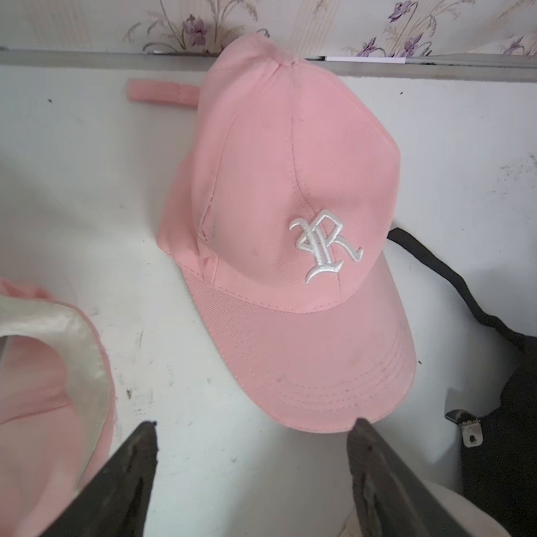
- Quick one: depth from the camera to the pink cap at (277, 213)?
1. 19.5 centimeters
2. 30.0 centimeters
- 1
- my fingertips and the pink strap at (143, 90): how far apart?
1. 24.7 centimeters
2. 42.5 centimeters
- 1
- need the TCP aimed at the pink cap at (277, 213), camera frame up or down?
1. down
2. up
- 2
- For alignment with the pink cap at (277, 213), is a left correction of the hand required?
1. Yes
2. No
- 2
